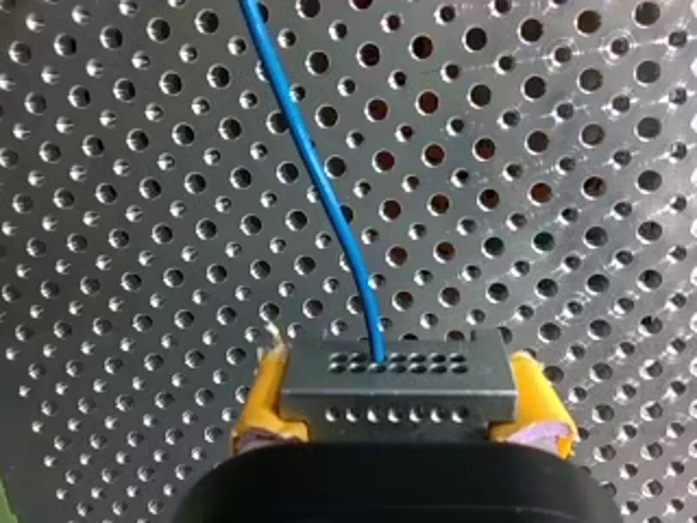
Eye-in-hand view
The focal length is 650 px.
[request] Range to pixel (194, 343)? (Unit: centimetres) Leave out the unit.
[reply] 30.4
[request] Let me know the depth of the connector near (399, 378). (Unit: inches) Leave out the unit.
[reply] 4.6
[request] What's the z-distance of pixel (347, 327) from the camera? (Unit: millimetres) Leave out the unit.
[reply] 289
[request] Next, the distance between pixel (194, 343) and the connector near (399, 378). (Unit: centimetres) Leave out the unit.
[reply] 20.5
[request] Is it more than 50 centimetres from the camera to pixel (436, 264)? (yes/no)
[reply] No.
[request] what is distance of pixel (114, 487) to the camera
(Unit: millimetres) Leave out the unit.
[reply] 339
